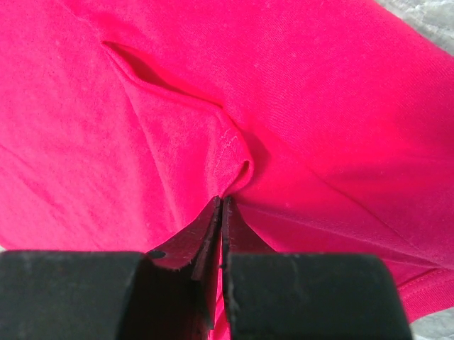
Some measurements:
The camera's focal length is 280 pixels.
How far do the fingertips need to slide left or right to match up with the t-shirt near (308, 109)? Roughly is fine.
4 cm to the right

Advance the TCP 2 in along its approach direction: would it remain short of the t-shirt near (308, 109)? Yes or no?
No

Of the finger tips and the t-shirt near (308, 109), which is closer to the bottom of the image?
The finger tips

